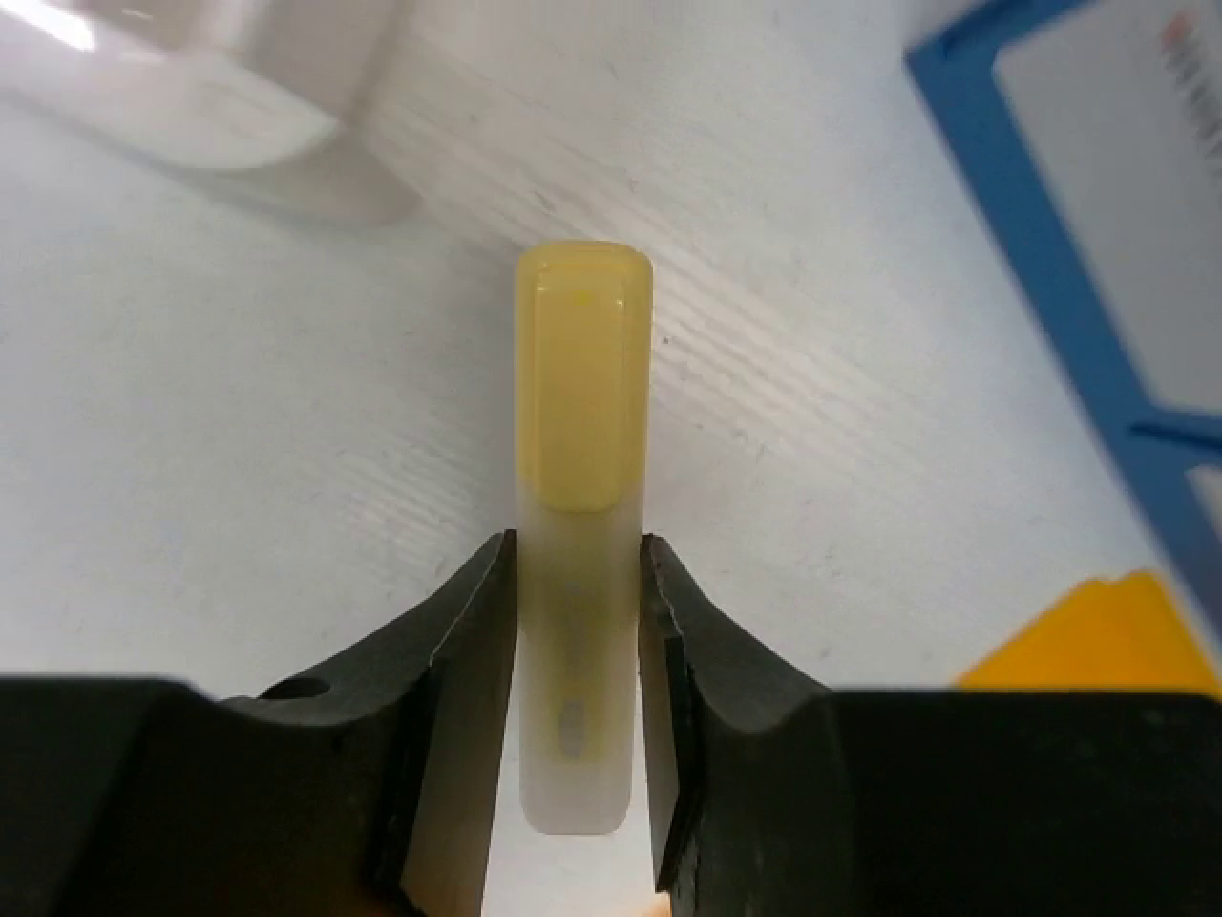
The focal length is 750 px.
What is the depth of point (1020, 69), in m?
0.147
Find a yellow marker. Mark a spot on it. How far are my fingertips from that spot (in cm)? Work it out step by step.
Where the fingertips would meet: at (579, 553), depth: about 14.9 cm
Yellow marker: at (583, 291), depth: about 12.0 cm
Ahead = object depth - fingertip depth = 12.0 - 14.9 = -2.9 cm
Right of the fingertips: about 0.2 cm
Down from the fingertips: about -4.5 cm
Distance = sqrt(ahead^2 + right^2 + down^2) = sqrt((-2.9)^2 + 0.2^2 + (-4.5)^2) = 5.4 cm
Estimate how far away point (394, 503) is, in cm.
19.0
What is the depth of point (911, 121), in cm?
18.3
